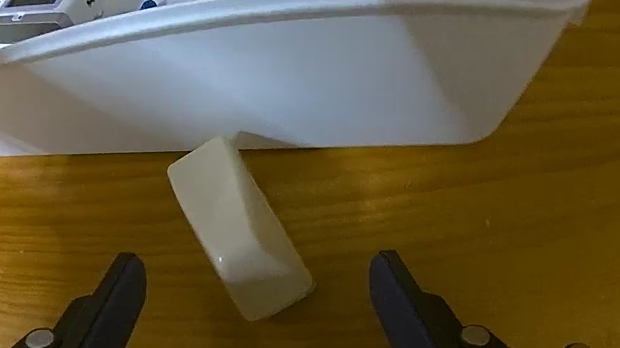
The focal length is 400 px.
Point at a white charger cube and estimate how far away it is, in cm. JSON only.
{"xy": [247, 246], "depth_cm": 10.9}
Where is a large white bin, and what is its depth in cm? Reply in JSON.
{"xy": [347, 65], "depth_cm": 10.0}
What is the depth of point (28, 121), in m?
0.15
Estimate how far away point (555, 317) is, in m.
0.10
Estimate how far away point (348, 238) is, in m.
0.14
